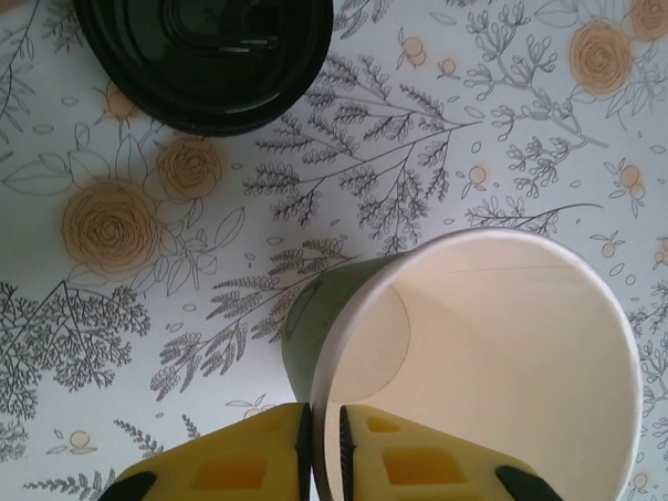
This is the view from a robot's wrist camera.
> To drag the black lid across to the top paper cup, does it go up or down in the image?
down
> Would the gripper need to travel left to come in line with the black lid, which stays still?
yep
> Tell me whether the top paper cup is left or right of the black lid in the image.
right
